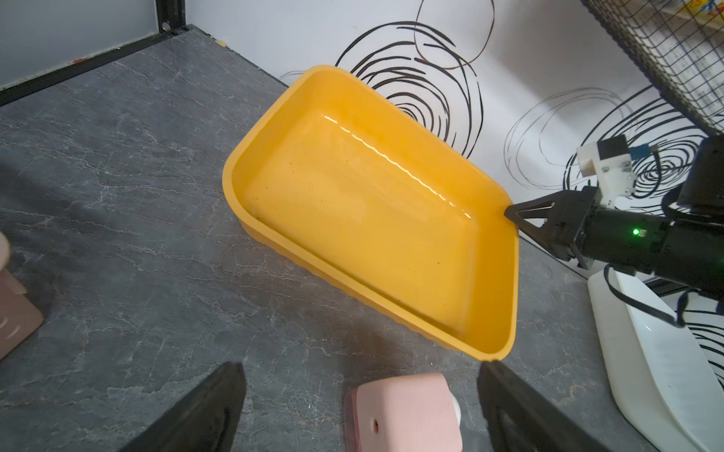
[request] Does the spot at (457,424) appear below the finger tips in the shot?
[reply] Yes.
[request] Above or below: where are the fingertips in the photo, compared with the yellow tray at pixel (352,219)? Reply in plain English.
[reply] The fingertips appear below the yellow tray at pixel (352,219) in the photo.
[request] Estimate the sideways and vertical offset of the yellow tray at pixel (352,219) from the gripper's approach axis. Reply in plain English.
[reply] Aligning the claw with the yellow tray at pixel (352,219) in the gripper's frame takes 9 millimeters left and 49 millimeters down.
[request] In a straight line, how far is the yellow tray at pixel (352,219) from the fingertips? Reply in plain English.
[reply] The separation between the fingertips and the yellow tray at pixel (352,219) measures 237 millimeters.
